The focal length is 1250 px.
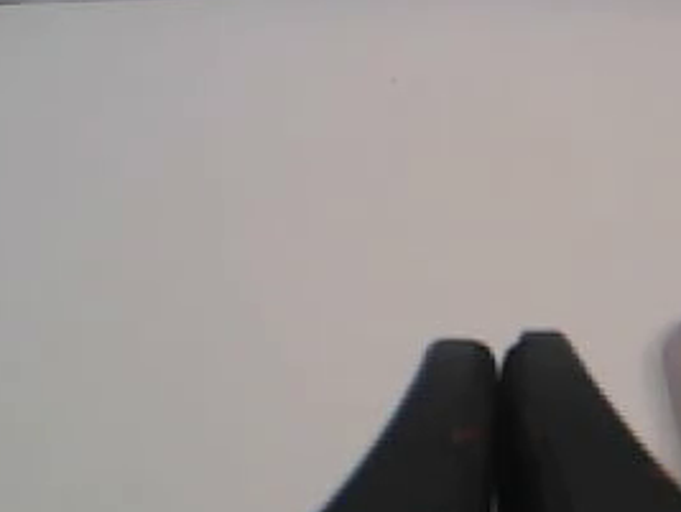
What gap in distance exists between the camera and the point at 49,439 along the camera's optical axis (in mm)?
422

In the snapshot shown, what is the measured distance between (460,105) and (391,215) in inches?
3.51

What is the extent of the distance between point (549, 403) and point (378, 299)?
34.5 centimetres

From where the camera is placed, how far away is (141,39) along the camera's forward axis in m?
0.66

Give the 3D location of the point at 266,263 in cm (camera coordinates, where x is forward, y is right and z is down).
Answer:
(48.3, -2.8, 0.3)

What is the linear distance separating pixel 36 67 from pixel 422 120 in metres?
0.21

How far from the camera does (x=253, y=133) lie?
567 millimetres

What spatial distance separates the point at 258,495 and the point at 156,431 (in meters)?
0.05

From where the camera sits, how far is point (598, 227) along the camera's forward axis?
0.47m

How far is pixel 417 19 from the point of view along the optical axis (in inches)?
25.28

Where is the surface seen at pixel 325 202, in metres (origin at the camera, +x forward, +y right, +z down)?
(0.512, -0.006, -0.022)

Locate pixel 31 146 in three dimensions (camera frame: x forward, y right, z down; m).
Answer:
(0.582, -0.137, -0.050)

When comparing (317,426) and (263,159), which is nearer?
(317,426)

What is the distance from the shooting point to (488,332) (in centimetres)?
43.1

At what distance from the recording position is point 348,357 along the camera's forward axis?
43.1cm

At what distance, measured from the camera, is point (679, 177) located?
491mm

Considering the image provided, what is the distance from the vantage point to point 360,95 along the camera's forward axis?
1.911 feet

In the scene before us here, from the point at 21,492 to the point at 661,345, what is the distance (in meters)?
0.20

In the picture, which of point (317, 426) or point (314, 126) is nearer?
point (317, 426)

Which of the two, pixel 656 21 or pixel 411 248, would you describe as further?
pixel 656 21

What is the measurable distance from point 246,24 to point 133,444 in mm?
307
